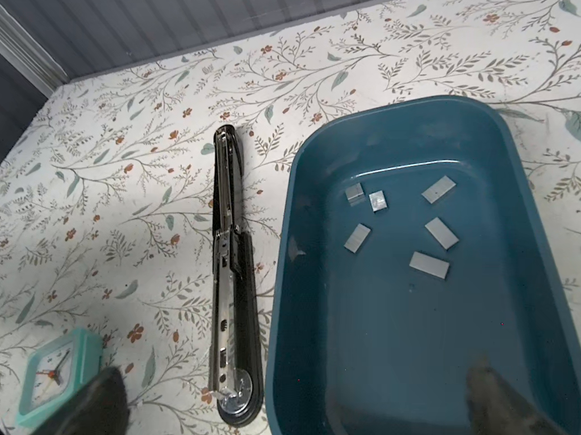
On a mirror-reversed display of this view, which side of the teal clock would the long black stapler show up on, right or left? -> left
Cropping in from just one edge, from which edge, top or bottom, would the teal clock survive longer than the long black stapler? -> top
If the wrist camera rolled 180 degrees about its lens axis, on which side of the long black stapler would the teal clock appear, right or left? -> right
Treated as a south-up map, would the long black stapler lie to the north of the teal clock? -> no
